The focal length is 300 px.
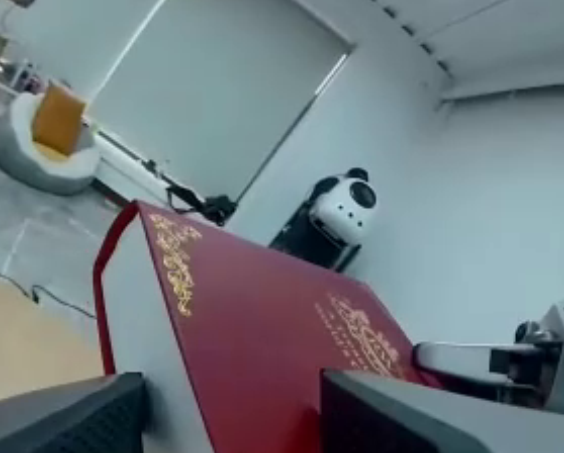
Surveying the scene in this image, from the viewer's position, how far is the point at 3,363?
0.367 m

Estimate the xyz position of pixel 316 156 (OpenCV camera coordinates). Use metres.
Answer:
(0.320, -0.635, 2.769)

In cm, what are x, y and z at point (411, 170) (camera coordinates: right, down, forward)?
(120.4, -51.0, 276.6)

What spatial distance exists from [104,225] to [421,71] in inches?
124.11

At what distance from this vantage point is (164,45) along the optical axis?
7.986 ft

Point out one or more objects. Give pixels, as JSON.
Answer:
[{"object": "book", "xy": [255, 391]}]

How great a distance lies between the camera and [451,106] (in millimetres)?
2743

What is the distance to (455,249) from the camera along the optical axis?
6.097ft

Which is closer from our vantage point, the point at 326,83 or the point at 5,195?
the point at 5,195

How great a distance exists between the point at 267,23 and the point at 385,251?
230.1 cm

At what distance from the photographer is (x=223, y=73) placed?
8.535 ft

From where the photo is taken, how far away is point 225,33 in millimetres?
2517

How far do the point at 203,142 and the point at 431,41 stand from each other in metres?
2.309

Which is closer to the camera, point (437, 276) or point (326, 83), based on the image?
point (437, 276)

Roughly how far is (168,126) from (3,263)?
196.1 centimetres

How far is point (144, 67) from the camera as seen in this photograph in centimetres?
244.5

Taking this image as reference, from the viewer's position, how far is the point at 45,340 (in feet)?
1.567

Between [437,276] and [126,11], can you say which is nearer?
[437,276]
